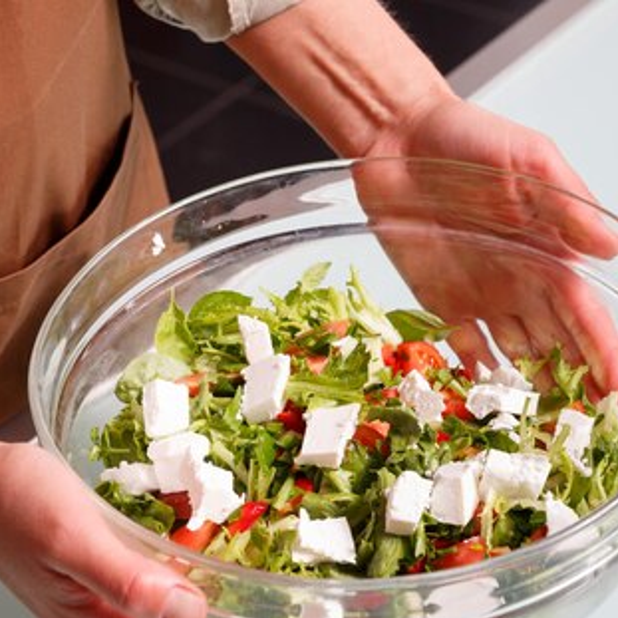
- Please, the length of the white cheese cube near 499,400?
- 2.8 centimetres
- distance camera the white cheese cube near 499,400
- 102.9 centimetres
